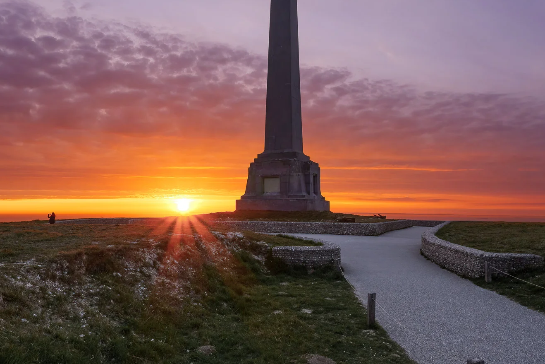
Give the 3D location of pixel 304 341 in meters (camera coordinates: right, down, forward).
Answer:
(0.74, 3.92, 10.55)

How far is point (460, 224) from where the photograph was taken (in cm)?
4022

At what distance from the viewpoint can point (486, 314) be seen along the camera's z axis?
42.8ft

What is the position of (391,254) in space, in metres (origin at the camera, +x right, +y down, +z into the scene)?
(6.41, 3.92, 23.77)

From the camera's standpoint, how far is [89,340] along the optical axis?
28.3 feet

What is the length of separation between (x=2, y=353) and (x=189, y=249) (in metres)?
9.71

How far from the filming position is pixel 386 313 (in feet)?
43.2

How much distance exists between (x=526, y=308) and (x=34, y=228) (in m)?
20.5

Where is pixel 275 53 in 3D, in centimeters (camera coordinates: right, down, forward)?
(16, -1275, 4169)

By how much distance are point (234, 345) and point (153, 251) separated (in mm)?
5711

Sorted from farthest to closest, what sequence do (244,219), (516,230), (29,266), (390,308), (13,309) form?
(244,219)
(516,230)
(390,308)
(29,266)
(13,309)

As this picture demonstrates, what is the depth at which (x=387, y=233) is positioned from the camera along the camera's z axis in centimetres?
3499

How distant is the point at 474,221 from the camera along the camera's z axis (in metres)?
43.3

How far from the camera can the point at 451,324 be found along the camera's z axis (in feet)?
39.8

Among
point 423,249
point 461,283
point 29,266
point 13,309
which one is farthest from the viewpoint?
point 423,249

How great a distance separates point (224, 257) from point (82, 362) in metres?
9.83

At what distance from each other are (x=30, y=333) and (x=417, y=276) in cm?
1485

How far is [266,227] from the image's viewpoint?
33078 millimetres

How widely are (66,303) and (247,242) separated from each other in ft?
35.2

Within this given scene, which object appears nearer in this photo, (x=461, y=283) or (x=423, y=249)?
(x=461, y=283)

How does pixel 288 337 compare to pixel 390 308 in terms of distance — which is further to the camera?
pixel 390 308

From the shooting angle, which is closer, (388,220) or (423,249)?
(423,249)

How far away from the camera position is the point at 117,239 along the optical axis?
16033 mm
